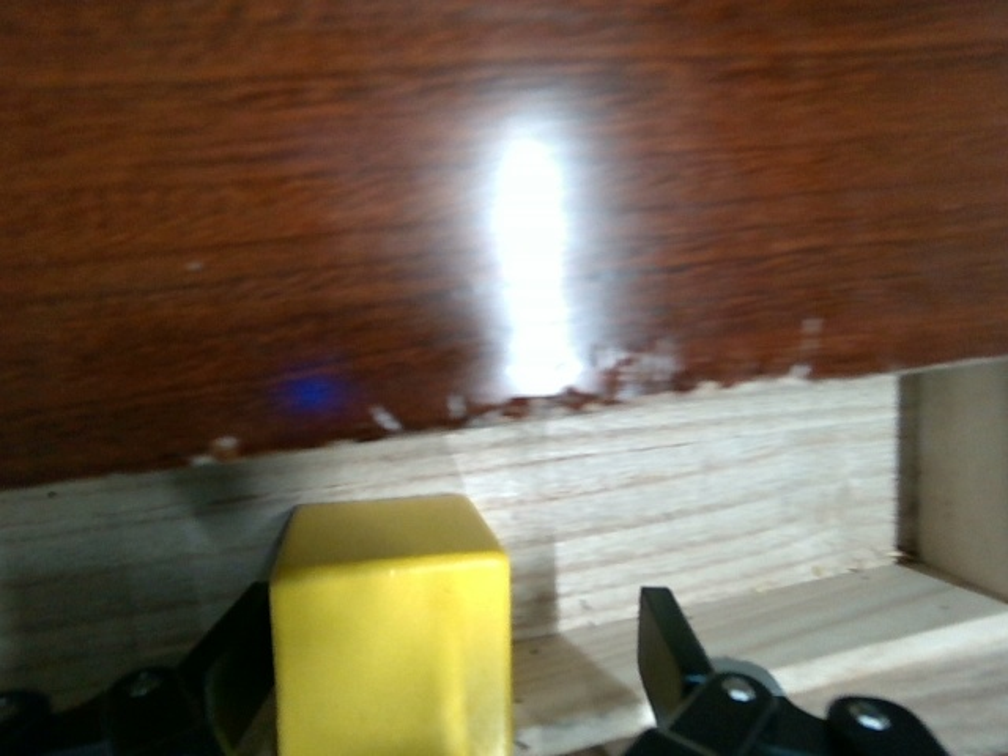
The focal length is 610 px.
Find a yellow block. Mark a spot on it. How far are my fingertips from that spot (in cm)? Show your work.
Where the fingertips would meet: at (467, 602), depth ≈ 16.4 cm
Yellow block: at (389, 591), depth ≈ 11.8 cm
Forward = object depth - fingertip depth = 11.8 - 16.4 = -4.6 cm
Right of the fingertips ≈ -1.2 cm
Down from the fingertips ≈ -1.9 cm
Straight-line distance = √(forward² + right² + down²) = √((-4.6)² + (-1.2)² + (-1.9)²) = 5.1 cm
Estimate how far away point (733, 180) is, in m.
0.098
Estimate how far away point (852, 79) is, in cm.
10.2
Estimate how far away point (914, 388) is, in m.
0.218
